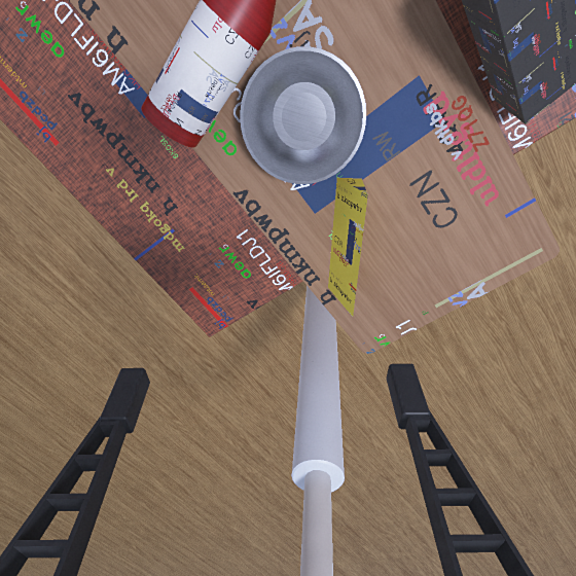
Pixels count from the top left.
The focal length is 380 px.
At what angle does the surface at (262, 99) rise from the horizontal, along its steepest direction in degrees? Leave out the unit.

46

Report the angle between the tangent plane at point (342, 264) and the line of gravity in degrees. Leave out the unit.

22

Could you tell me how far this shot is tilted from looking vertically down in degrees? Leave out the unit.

29

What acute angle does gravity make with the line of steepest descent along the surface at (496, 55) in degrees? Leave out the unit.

0

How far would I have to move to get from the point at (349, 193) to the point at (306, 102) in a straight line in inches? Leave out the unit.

4

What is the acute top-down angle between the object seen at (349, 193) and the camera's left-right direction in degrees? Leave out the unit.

89

